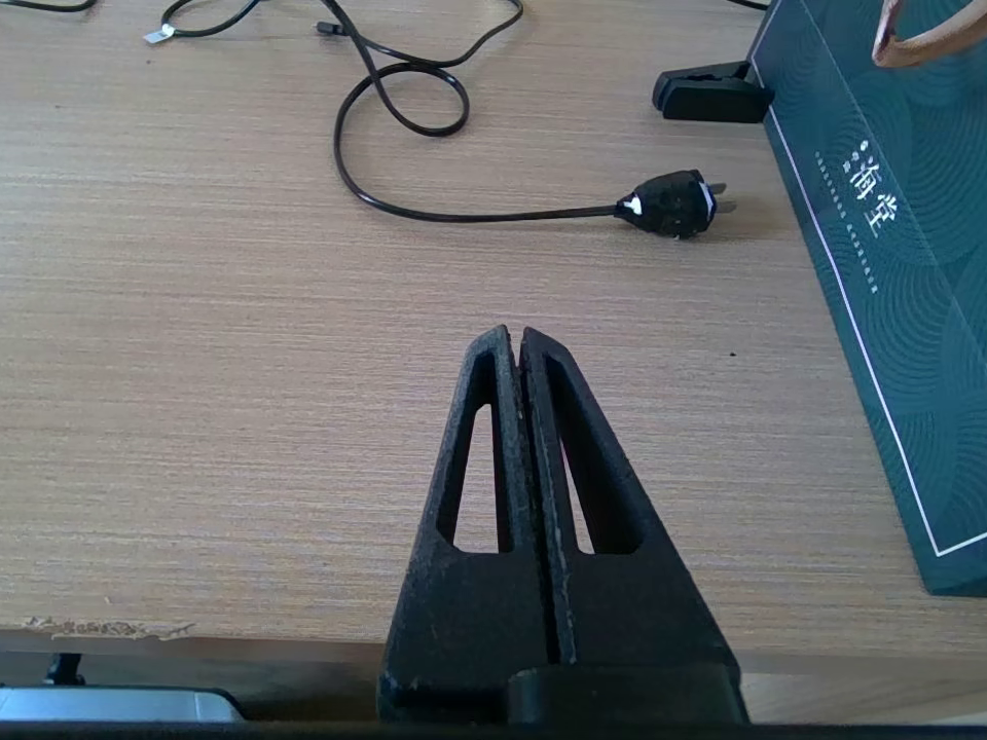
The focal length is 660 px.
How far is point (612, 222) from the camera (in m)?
0.349
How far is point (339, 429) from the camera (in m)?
0.284
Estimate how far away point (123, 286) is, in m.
0.317
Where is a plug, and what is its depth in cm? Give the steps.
Position in the image: (669, 207)
Endpoints: (659, 176), (687, 238)
Size in pixels = sqrt((687 - 659)**2 + (238 - 176)**2) = 68 px
Physical size ~ 3.4 cm
Distance = focal length * physical size / size in pixels = 660 * 3.4 / 68 = 33.0 cm
